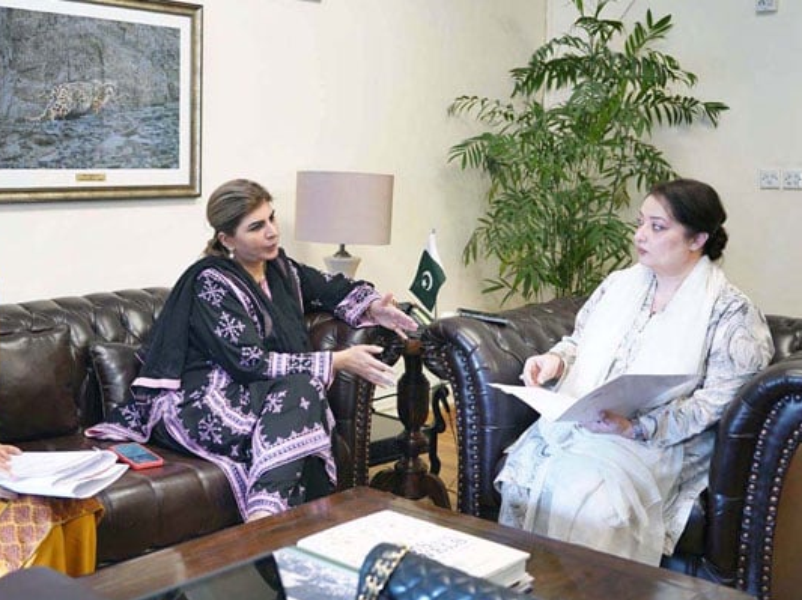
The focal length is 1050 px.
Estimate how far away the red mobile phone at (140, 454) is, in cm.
283.2
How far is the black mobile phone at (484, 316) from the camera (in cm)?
315.4
